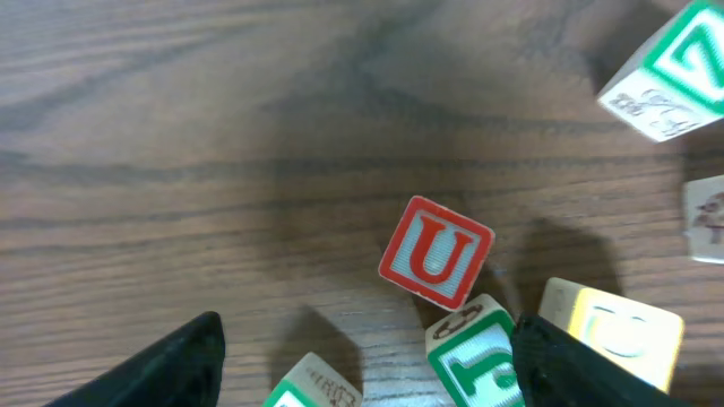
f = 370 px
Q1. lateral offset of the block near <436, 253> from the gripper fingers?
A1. Right by 1.0 in

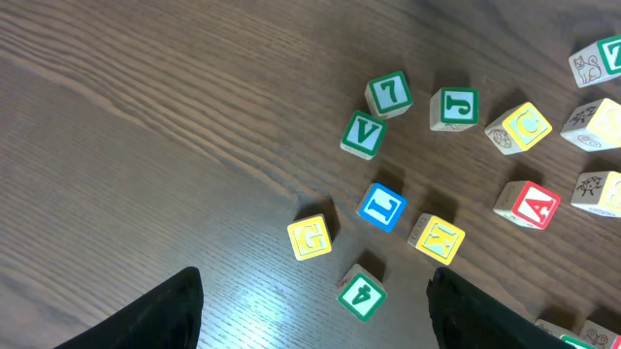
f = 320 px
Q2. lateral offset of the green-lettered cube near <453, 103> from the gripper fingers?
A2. Right by 4.5 in

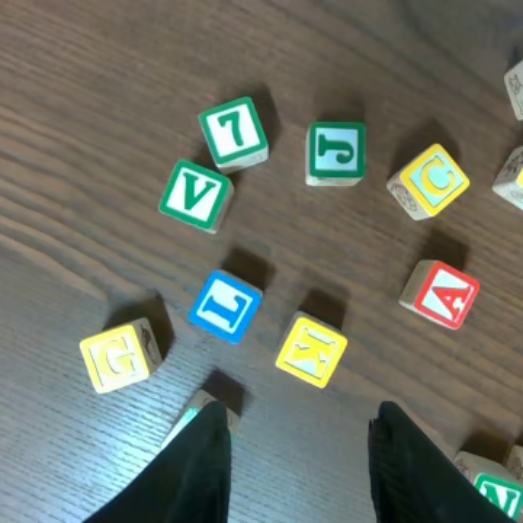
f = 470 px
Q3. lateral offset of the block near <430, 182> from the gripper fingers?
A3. Right by 2.9 in

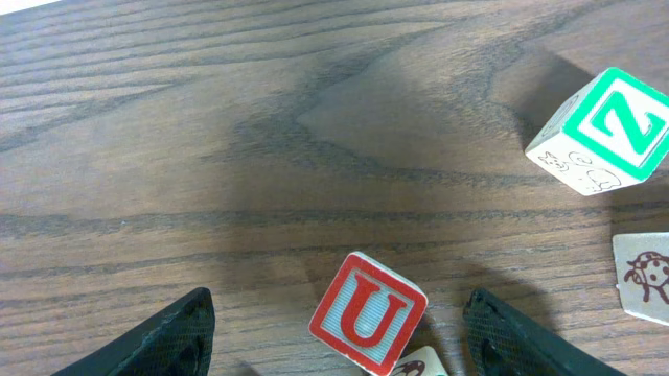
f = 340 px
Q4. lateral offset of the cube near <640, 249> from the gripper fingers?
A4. Right by 4.2 in

